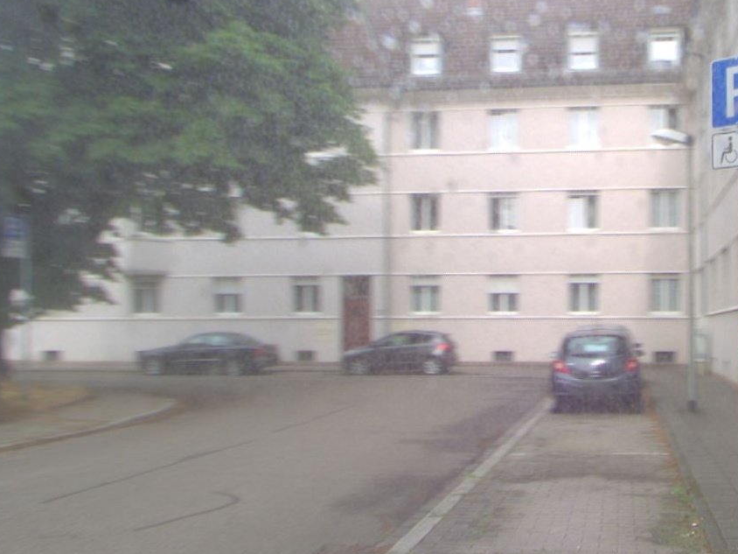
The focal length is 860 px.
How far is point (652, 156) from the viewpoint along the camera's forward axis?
1210 inches

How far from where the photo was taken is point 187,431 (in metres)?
13.8

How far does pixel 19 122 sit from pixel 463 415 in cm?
895

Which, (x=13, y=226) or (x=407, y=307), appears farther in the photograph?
(x=407, y=307)

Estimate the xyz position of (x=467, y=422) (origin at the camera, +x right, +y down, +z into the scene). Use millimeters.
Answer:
(1633, 2300, 14021)

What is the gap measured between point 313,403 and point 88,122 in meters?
6.54

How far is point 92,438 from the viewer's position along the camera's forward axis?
13.4 m

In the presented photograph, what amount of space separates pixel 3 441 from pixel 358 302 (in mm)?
21129

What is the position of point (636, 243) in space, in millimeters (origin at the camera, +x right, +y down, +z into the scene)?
(9875, -1209, 30718)

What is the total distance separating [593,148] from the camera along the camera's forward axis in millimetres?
31531

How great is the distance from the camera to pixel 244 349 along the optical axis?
30508 millimetres

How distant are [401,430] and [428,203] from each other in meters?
20.9

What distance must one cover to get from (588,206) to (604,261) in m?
2.17

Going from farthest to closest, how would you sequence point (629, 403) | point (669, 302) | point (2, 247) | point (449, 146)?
point (449, 146) → point (669, 302) → point (2, 247) → point (629, 403)

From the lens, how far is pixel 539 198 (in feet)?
105

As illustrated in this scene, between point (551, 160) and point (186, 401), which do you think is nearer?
point (186, 401)

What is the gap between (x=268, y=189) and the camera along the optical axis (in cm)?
2028

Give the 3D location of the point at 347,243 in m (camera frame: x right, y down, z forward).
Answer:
(-0.73, -1.23, 33.93)

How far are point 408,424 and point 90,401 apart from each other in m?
7.33

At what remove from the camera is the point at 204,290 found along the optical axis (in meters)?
35.5

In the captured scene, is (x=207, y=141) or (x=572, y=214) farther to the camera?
(x=572, y=214)

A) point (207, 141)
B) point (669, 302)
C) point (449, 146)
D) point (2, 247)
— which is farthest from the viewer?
point (449, 146)

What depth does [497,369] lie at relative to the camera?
98.1 feet
